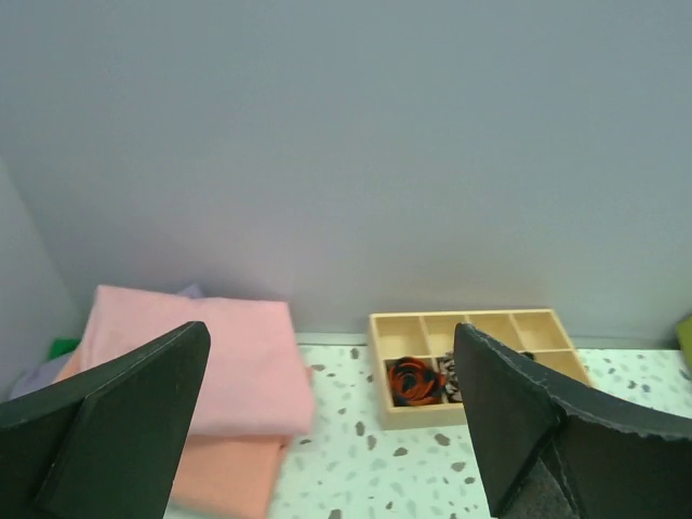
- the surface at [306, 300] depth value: 63cm
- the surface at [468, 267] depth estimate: 60cm
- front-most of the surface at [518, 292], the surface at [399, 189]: the surface at [399, 189]
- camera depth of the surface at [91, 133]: 42cm
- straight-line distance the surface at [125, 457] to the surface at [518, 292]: 64cm
